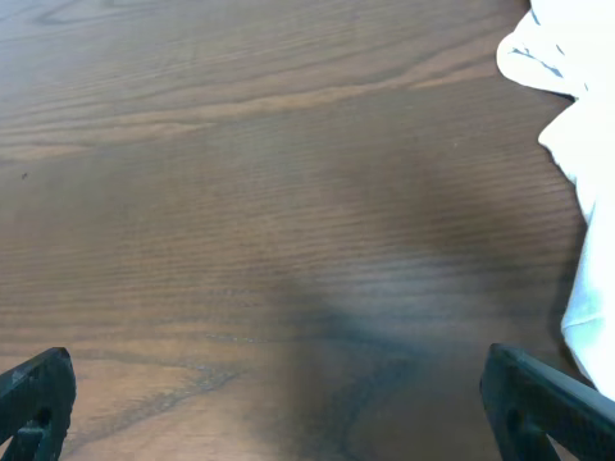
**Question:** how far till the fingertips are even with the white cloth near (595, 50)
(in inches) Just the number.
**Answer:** 7.2

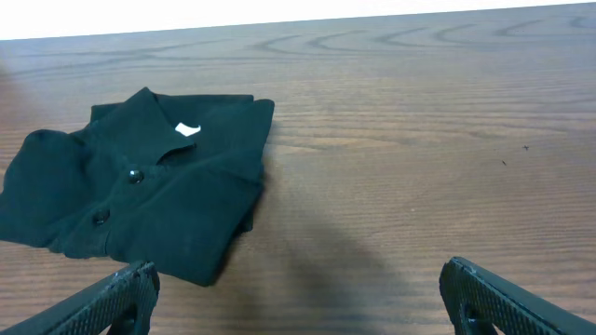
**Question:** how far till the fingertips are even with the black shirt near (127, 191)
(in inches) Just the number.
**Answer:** 4.9

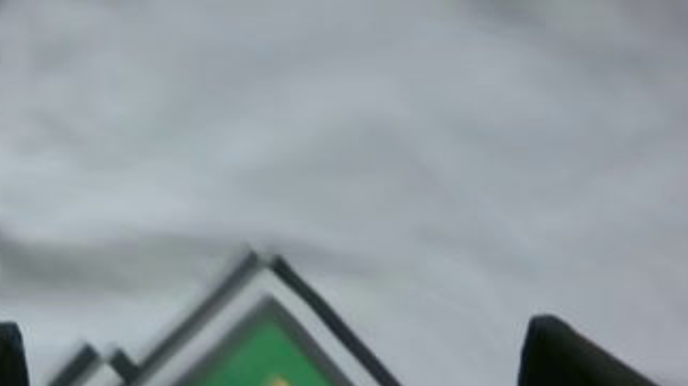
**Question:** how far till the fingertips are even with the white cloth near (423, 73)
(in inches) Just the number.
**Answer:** 4.3

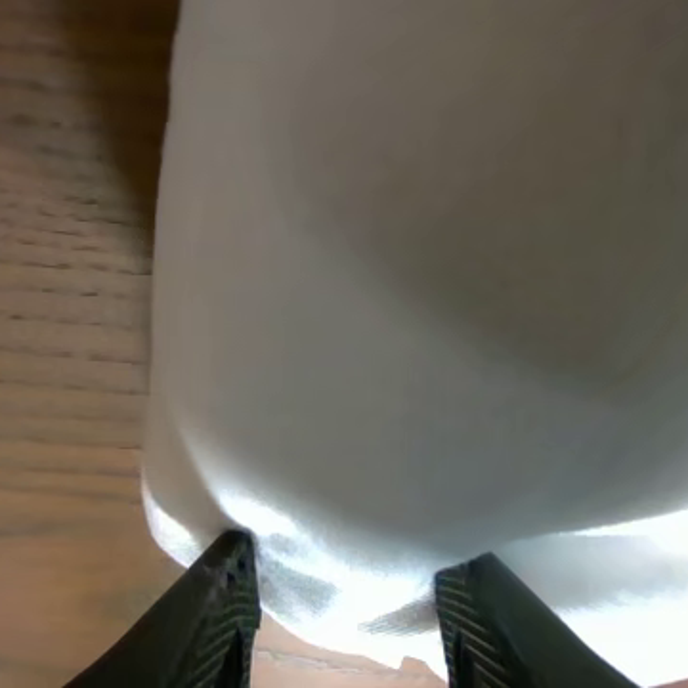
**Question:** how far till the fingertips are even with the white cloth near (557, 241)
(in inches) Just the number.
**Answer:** 1.0

